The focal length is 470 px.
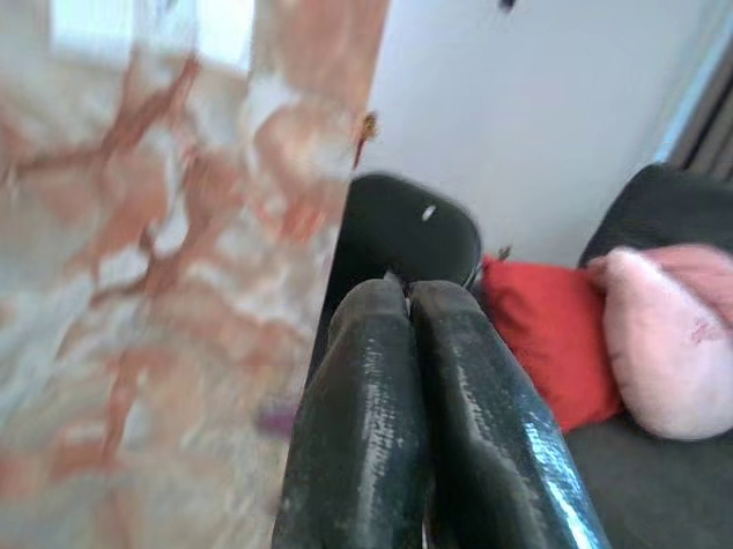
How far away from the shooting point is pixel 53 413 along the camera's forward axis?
278 millimetres

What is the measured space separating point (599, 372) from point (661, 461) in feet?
0.66

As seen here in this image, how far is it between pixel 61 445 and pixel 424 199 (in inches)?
26.96

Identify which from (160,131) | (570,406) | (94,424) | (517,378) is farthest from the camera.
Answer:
(570,406)

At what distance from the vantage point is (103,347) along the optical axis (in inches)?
11.16

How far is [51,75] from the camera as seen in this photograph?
20.9 cm

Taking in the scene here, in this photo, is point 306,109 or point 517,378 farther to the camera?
point 306,109

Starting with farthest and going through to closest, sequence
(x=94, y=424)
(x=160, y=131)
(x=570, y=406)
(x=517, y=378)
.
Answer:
1. (x=570, y=406)
2. (x=94, y=424)
3. (x=160, y=131)
4. (x=517, y=378)

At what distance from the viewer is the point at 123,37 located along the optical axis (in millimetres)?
223

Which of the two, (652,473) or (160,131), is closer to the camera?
(160,131)

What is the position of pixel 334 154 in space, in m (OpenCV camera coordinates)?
(-0.025, -0.093, 0.359)

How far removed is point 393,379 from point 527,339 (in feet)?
2.64

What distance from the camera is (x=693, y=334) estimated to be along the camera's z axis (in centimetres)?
84.5

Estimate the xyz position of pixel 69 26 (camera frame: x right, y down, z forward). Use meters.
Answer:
(-0.134, -0.112, 0.206)

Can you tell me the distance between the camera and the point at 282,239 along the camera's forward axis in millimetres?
357

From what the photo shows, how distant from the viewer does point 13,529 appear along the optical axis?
0.959 ft

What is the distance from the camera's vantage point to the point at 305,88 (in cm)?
31.4

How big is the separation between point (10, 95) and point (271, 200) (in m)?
0.16

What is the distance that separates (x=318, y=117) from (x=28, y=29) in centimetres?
17.5

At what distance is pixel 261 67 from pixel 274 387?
272 millimetres

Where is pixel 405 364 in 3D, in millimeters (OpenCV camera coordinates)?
(5, 12, 63)

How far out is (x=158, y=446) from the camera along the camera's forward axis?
35.1cm

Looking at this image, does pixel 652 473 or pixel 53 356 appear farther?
pixel 652 473
